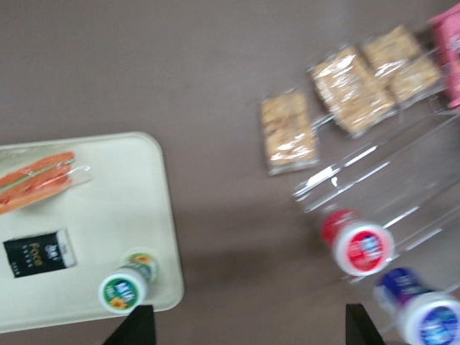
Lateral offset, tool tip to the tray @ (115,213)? Left by 22.1 centimeters.
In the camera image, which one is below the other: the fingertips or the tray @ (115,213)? The fingertips.
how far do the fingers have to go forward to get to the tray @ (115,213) 31.7 centimeters.
